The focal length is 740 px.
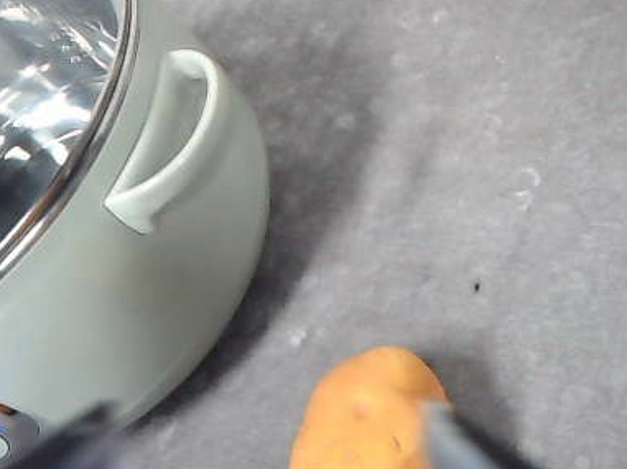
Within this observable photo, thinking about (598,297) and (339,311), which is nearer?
(598,297)

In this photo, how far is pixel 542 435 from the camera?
0.943 feet

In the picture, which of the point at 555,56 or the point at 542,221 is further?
the point at 555,56

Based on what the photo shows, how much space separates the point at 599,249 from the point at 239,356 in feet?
0.560

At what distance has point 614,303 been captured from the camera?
30.1 centimetres

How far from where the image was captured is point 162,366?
0.326 m

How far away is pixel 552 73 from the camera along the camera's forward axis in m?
0.369

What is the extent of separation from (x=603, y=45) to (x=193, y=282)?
0.222 metres

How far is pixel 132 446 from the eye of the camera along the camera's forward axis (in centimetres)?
36.4

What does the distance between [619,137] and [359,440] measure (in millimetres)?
182

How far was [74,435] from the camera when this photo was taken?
10.8 cm

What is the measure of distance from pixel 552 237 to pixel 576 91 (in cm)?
7.7

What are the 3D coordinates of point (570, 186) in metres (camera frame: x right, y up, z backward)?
(0.112, 0.021, -0.334)

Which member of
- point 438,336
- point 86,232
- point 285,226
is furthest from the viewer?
point 285,226

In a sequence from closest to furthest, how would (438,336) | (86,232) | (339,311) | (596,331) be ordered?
(86,232) < (596,331) < (438,336) < (339,311)

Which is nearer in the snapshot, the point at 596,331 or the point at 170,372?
the point at 596,331

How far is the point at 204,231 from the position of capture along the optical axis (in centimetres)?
32.0

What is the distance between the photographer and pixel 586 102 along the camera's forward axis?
35.2 centimetres

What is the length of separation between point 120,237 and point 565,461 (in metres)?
0.188

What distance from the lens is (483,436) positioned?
11.5 centimetres

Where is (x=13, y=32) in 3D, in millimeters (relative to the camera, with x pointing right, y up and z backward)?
(-161, 109, -398)

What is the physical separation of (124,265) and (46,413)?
7.8 centimetres

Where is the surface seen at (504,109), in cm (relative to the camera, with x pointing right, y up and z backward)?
(9.2, 6.0, -37.0)
